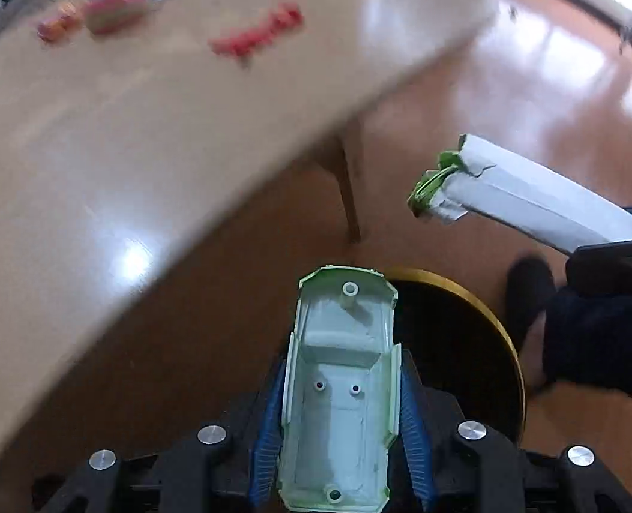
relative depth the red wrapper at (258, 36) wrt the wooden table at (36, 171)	6cm.
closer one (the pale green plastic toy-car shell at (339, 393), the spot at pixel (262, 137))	The pale green plastic toy-car shell at (339, 393).
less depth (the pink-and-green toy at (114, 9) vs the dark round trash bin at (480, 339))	The pink-and-green toy.
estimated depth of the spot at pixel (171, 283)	14cm.
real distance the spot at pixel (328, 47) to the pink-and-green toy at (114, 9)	20cm.
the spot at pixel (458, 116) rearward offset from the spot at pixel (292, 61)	67cm.
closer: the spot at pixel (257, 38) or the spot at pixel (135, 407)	The spot at pixel (257, 38).
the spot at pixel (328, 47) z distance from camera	23cm.
